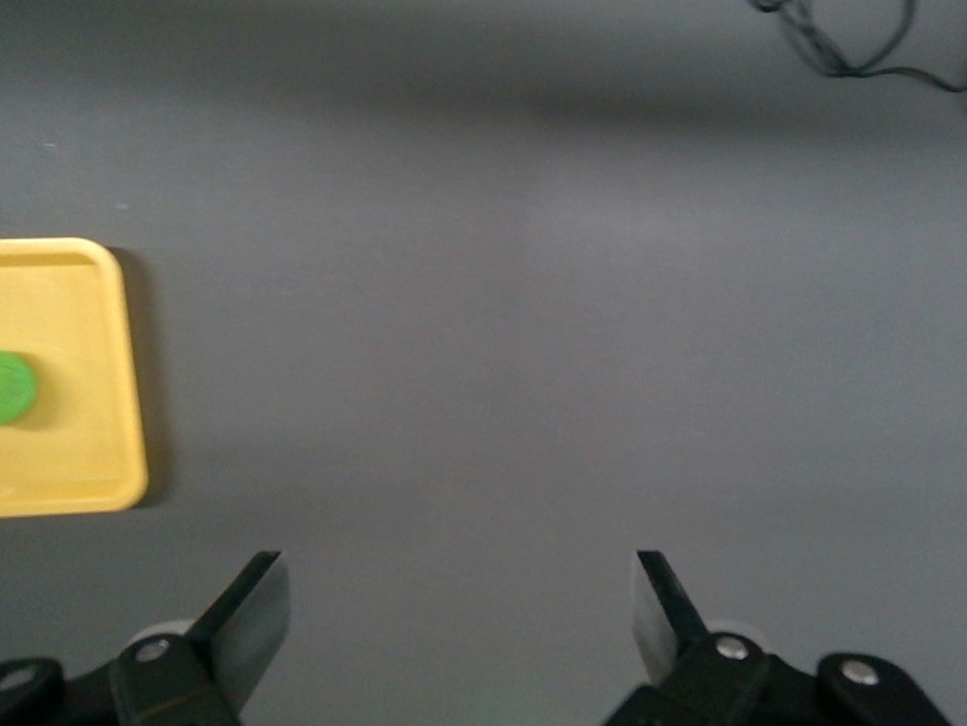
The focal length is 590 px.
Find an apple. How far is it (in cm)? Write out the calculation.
Position in the image: (12, 387)
Edge pixels: (18, 357), (18, 418)
Span in pixels = 418 − 357 = 61 px
Real span ≈ 5.9 cm
Depth = focal length × real span ÷ span in pixels = 590 × 5.9 ÷ 61 = 57.1 cm
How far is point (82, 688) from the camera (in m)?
0.104
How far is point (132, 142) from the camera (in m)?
0.549
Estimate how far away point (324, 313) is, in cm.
58.6
